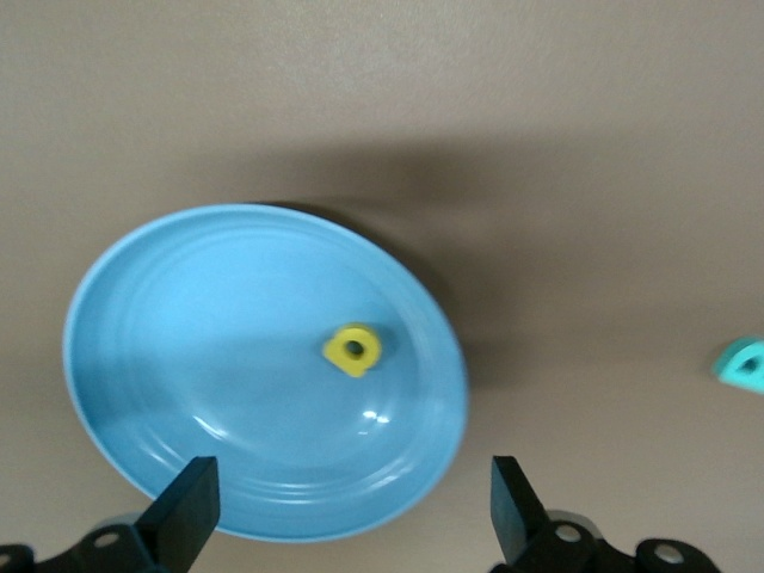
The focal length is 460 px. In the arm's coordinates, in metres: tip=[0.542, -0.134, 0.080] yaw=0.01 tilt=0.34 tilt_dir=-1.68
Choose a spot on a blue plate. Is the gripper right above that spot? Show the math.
Blue plate: pixel (203, 319)
Going straight down, the gripper lands at: (370, 358)
Error right in the picture: about -0.084 m
Error up in the picture: about 0.018 m
Picture right, in the arm's axes = (cos(yaw), sin(yaw)) = (cos(0.01), sin(0.01)) = (1.000, 0.010)
Picture up, in the arm's axes = (-sin(yaw), cos(yaw)) = (-0.010, 1.000)
Move = error right * picture right + error up * picture up = -0.084 * (1.000, 0.010) + 0.018 * (-0.010, 1.000) = (-0.084, 0.017) m
Target = tip + move = (0.542, -0.134) + (-0.084, 0.017) = (0.458, -0.117) m
Length of the move = sqrt((-0.084)^2 + 0.017^2) = 0.086 m
Lined up (within 0.02 m)? 0.086 >= 0.02, so no
